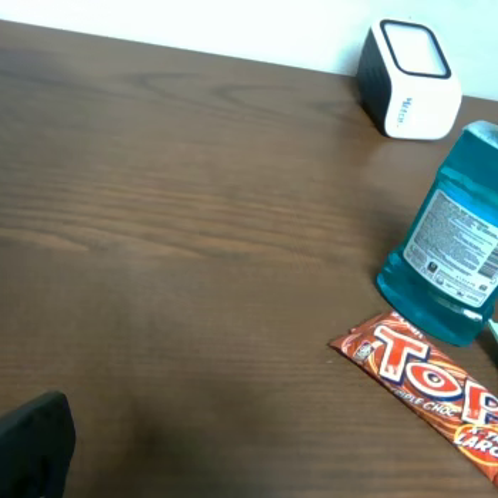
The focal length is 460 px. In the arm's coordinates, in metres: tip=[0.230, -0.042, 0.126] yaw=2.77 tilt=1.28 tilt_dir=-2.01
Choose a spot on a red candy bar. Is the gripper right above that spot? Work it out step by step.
Red candy bar: at (383, 346)
Spot straight below the gripper: below the picture
Offset right in the picture: about 0.083 m
Offset up in the picture: about 0.116 m
Picture right, in the arm's axes = (cos(yaw), sin(yaw)) = (cos(2.77), sin(2.77)) = (-0.932, 0.363)
Picture up, in the arm's axes = (-sin(yaw), cos(yaw)) = (-0.363, -0.932)
Move = offset right * picture right + offset up * picture up = 0.083 * (-0.932, 0.363) + 0.116 * (-0.363, -0.932) = (-0.119, -0.078) m
Target = tip + move = (0.230, -0.042) + (-0.119, -0.078) = (0.111, -0.120) m
Distance to move = sqrt((-0.119)^2 + (-0.078)^2) = 0.142 m
Lined up (within 0.02 m)? 0.142 >= 0.02, so no
